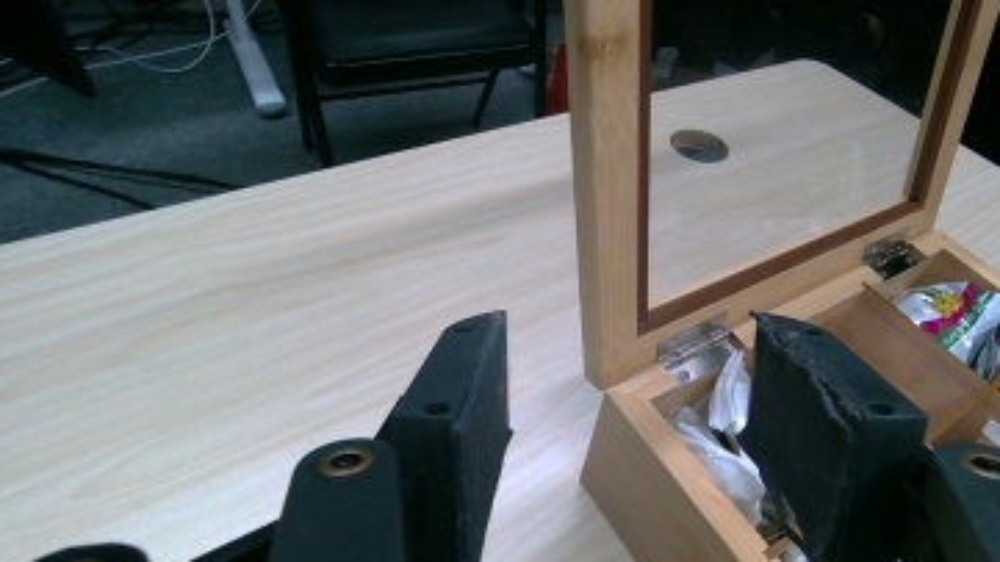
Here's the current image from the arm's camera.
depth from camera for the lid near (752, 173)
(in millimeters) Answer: 236 mm
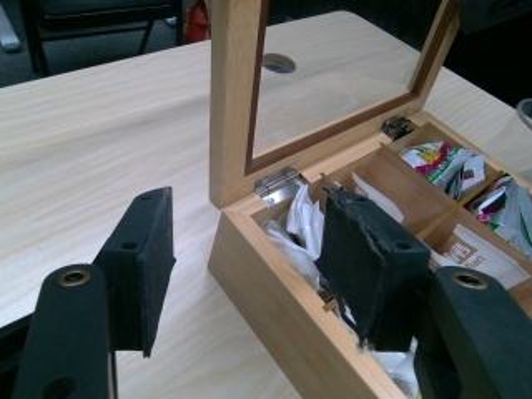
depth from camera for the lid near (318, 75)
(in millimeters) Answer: 230 mm
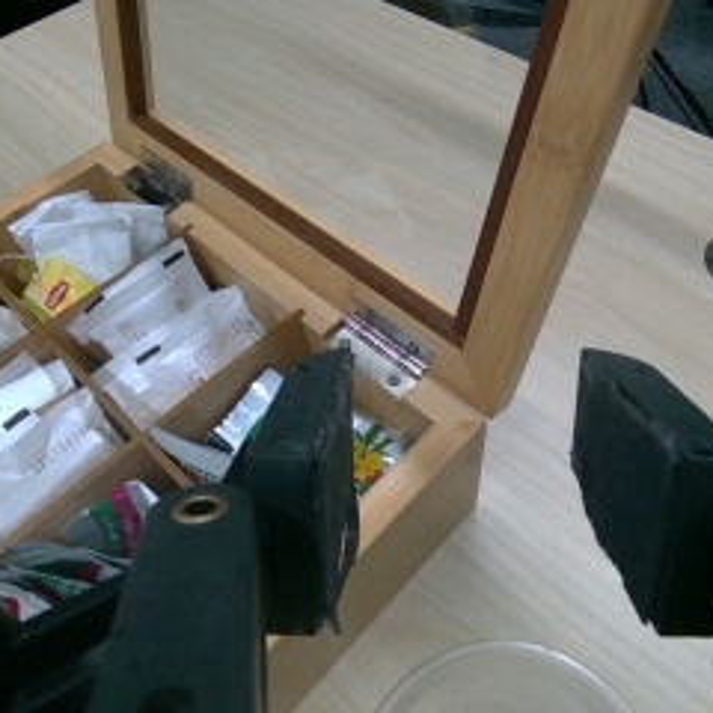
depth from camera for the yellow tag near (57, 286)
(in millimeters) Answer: 267 mm
